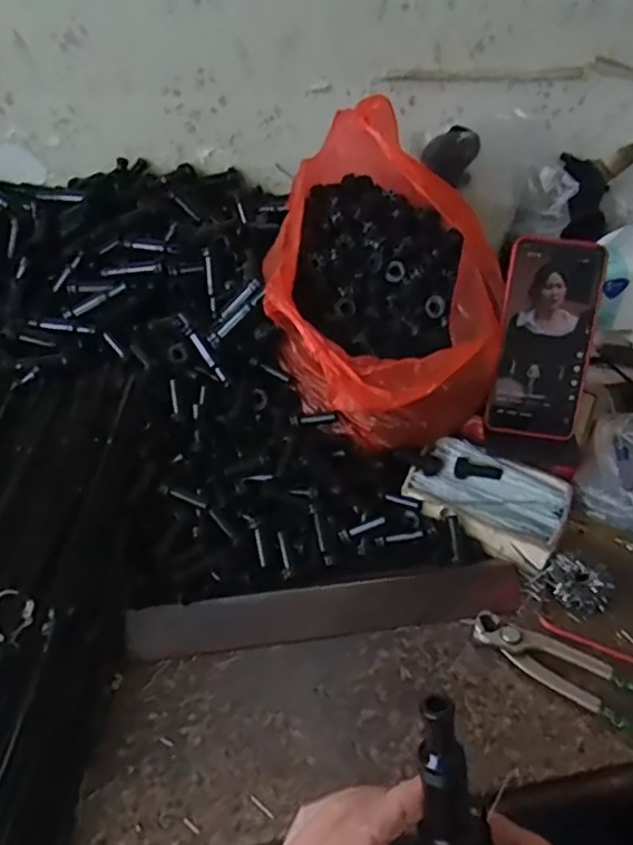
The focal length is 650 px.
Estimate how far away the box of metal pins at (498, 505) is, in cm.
54.7
